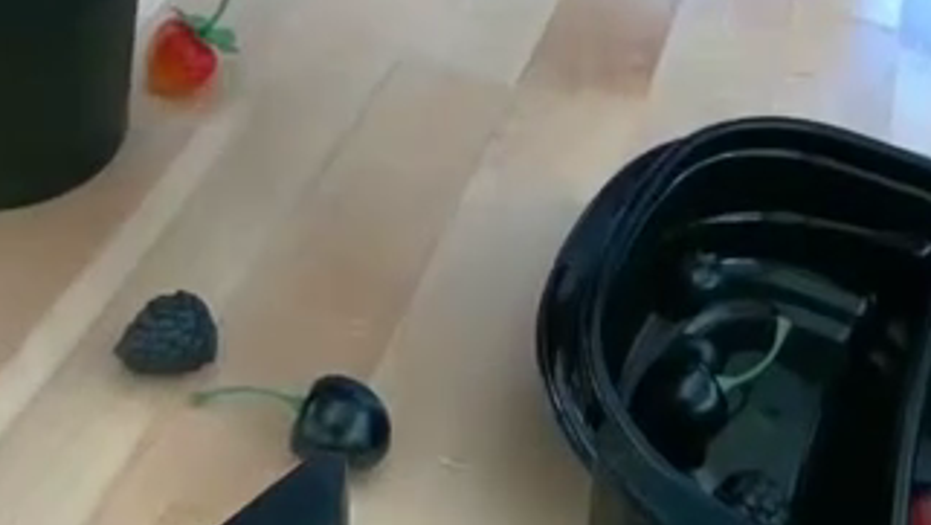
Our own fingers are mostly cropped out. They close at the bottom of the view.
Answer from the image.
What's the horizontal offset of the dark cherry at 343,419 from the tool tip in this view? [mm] 19 mm left
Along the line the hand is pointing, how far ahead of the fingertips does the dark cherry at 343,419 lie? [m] around 0.120 m
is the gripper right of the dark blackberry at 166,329 yep
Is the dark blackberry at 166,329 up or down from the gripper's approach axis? down
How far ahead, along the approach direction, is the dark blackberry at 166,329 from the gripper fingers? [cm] around 14.1 cm
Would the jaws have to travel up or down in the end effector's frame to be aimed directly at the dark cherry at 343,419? down
